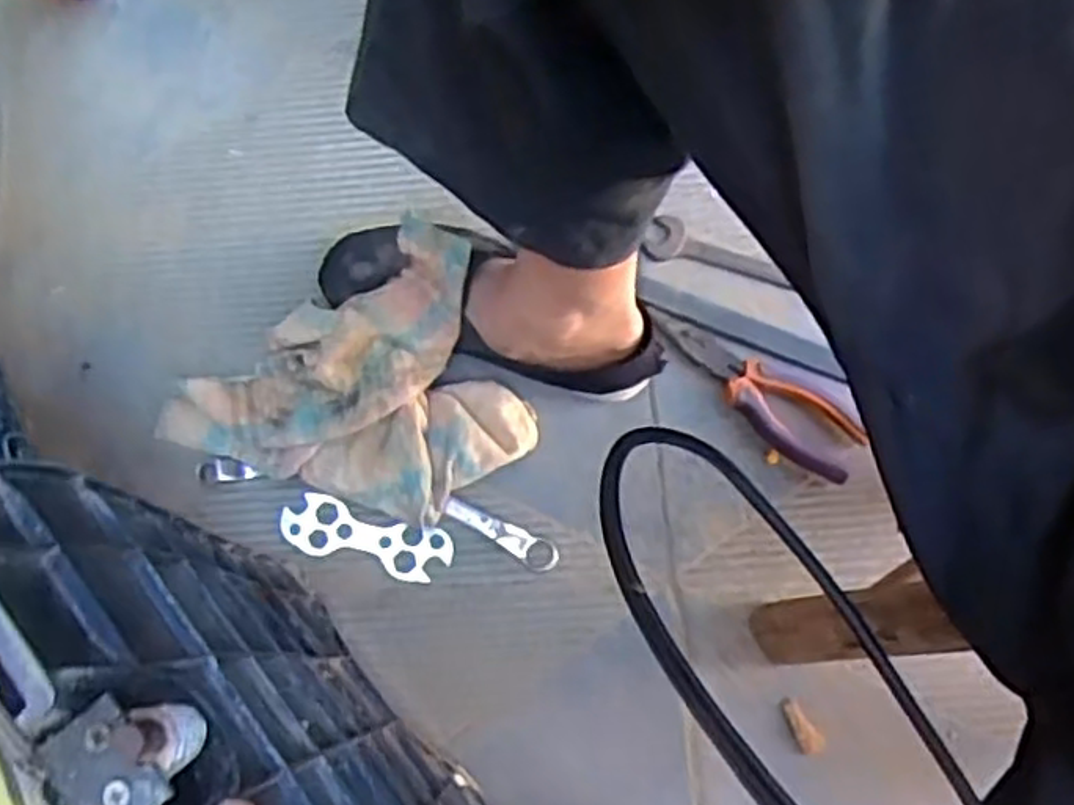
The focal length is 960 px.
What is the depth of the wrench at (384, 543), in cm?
71.3
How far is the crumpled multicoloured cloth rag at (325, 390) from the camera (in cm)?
68.8
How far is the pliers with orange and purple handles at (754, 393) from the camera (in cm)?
70.7
